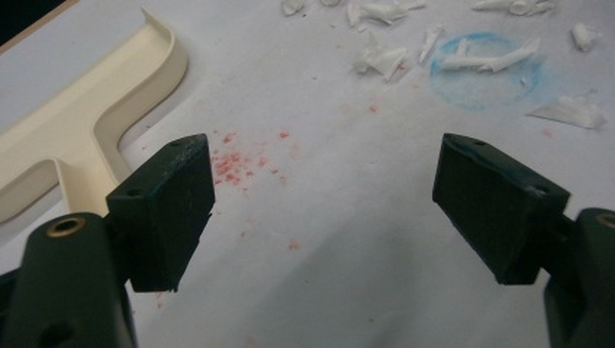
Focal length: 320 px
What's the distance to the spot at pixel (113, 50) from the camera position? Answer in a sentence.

The distance between the lens and the spot at pixel (113, 50) is 25.0 cm.

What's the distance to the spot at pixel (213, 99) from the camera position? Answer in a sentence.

The distance between the lens and the spot at pixel (213, 99) is 18.9 cm.

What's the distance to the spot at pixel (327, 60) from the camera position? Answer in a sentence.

The distance between the lens and the spot at pixel (327, 60) is 17.8 cm.

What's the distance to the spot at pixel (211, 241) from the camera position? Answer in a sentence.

The distance between the lens and the spot at pixel (211, 241) is 14.1 cm.

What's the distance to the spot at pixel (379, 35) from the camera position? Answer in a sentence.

The distance between the lens and the spot at pixel (379, 35) is 17.6 cm.

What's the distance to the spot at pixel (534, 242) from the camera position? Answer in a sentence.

The distance between the lens and the spot at pixel (534, 242) is 7.0 cm.

